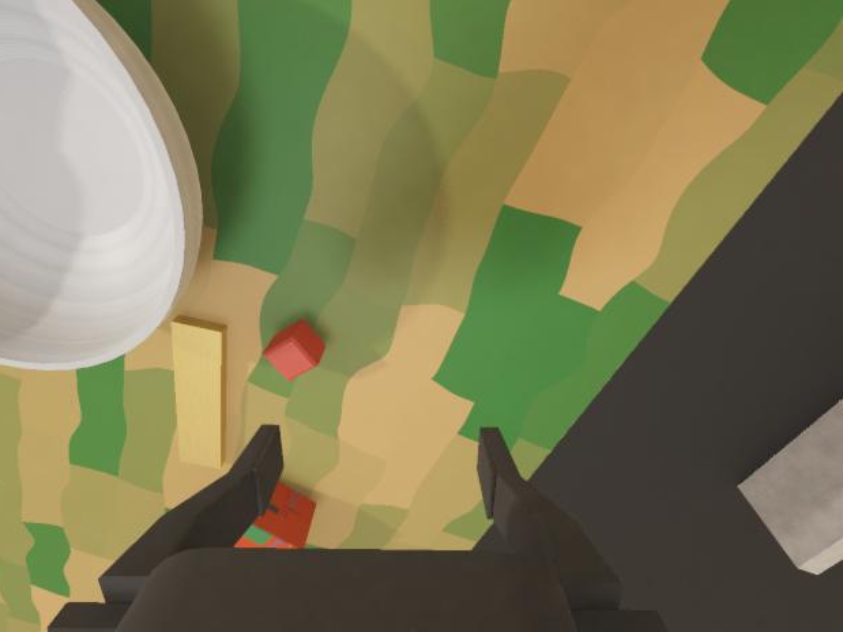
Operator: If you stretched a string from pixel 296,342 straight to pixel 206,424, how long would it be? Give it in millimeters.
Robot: 98 millimeters
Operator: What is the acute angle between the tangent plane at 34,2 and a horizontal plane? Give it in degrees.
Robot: 34°
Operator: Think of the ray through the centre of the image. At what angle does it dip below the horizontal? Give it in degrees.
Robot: 60°
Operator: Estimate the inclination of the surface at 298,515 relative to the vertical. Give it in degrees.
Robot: 0°
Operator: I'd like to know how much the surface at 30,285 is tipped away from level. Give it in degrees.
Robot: 41°
